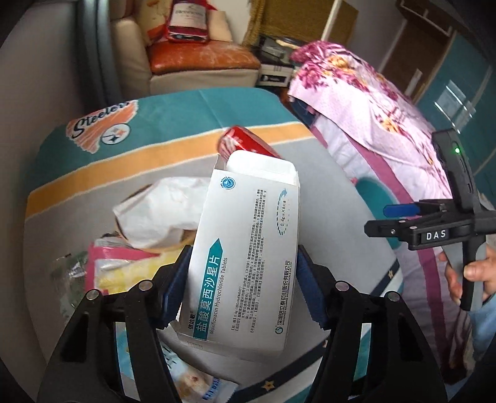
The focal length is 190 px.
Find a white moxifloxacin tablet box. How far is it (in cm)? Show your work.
Pixel: (245, 248)
Opposite edges: (193, 244), (296, 261)
Span in pixels = √((296 - 193)² + (261 - 244)²) = 104 px
True span ≈ 5.7 cm
Depth = focal length · true span / span in pixels = 190 · 5.7 / 104 = 10.4 cm
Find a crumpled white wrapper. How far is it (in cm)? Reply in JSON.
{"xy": [161, 211], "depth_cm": 19.6}
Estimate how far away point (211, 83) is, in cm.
89.5
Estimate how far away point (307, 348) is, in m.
0.170
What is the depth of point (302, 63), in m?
0.688
